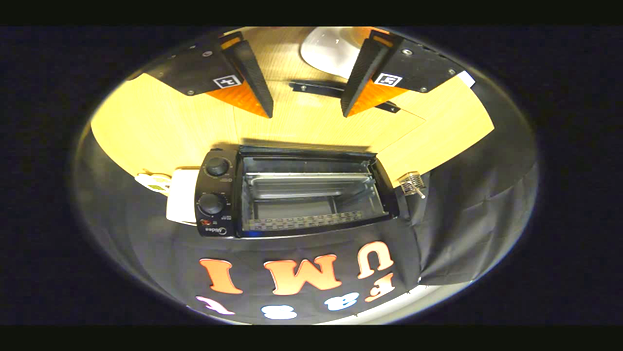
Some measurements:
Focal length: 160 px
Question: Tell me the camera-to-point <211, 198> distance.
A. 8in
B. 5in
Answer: A

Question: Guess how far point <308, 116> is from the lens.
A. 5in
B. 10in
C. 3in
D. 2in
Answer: B

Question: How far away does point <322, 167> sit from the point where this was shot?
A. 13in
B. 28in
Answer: A

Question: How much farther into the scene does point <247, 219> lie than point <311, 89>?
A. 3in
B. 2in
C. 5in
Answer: A

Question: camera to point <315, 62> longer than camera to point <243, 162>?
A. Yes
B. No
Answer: B

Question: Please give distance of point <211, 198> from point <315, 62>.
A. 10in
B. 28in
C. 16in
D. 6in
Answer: A

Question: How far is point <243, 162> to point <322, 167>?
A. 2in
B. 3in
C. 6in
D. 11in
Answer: C

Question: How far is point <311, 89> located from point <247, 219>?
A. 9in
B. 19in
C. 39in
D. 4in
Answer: A

